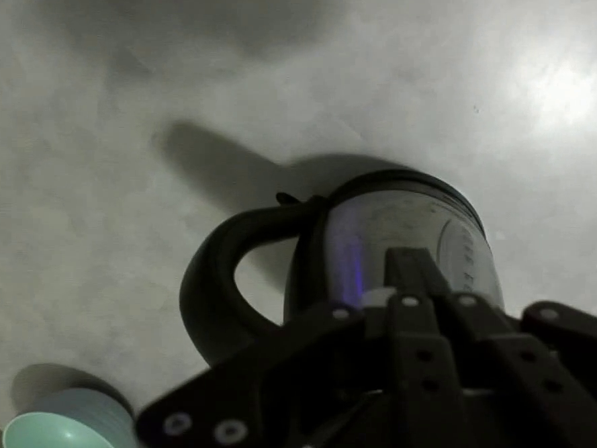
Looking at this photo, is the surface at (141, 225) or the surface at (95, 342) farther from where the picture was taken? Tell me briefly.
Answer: I'd go with the surface at (95, 342).
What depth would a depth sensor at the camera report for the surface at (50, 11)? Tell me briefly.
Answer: Roughly 418 mm from the viewpoint.
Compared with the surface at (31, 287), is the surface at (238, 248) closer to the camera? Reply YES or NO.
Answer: YES
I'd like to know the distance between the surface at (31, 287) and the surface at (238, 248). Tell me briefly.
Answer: My estimate is 388 mm.
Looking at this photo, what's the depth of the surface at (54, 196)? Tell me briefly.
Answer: I'd say 501 mm.
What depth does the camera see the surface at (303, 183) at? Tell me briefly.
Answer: That's 442 mm.
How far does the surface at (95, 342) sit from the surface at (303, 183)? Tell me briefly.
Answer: About 327 mm apart.
